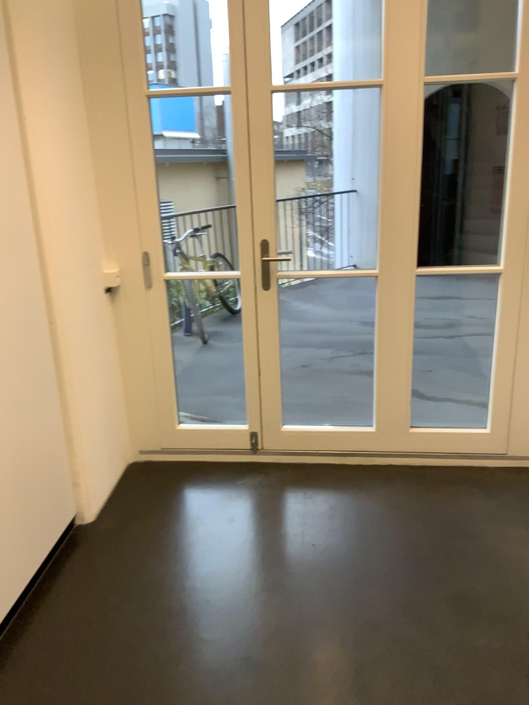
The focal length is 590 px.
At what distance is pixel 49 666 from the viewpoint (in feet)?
5.82

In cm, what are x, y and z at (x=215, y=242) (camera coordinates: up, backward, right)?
(79, -452, -37)

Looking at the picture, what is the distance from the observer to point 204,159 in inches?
173

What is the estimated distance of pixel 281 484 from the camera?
2.75m

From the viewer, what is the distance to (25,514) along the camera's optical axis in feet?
6.56

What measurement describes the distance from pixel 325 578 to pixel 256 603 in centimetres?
27

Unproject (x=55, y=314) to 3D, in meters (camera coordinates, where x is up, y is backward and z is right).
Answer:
(0.12, -2.22, -0.78)

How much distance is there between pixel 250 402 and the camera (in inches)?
113

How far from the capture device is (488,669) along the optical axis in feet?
5.60

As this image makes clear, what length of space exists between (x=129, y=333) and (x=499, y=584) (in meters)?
1.85

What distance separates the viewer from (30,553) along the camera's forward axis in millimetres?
2031

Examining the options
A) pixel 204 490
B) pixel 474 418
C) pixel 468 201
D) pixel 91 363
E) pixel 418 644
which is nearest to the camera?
pixel 418 644

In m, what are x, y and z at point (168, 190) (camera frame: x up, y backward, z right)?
(1.13, -4.30, -0.70)

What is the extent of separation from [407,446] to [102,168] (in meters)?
1.91

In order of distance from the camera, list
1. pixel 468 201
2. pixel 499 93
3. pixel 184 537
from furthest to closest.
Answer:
1. pixel 468 201
2. pixel 499 93
3. pixel 184 537

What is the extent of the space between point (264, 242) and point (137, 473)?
4.21 ft

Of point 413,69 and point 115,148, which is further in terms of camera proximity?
point 115,148

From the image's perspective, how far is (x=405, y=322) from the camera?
2717 mm

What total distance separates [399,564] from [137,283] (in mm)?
1646

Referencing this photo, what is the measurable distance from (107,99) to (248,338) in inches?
47.4

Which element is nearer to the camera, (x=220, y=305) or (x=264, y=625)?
(x=264, y=625)

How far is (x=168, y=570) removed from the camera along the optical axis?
2.17 meters

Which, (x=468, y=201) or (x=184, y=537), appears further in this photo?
(x=468, y=201)
